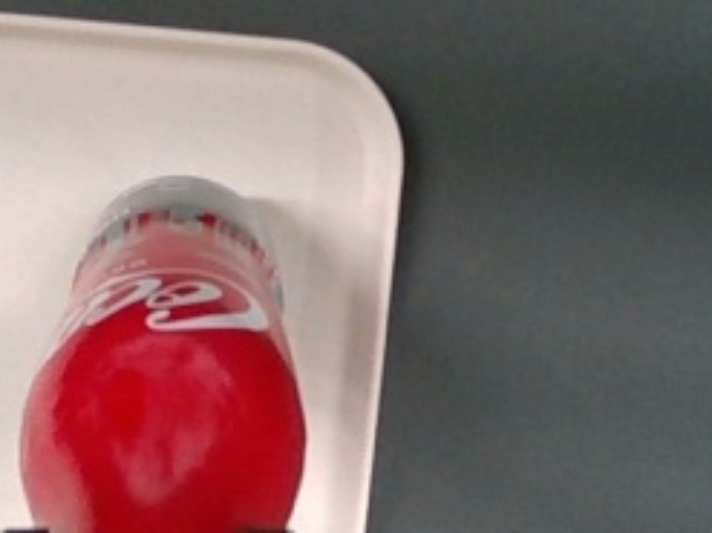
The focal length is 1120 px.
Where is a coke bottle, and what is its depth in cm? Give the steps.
Pixel: (157, 422)
Edge pixels: (36, 522), (286, 522)
Apparent size = 286 - 36 = 250 px
True size: about 3.8 cm
Depth = focal length * true size / apparent size = 1120 * 3.8 / 250 = 17.0 cm
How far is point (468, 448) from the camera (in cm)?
33.2
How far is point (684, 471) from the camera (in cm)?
33.0
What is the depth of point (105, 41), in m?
0.33
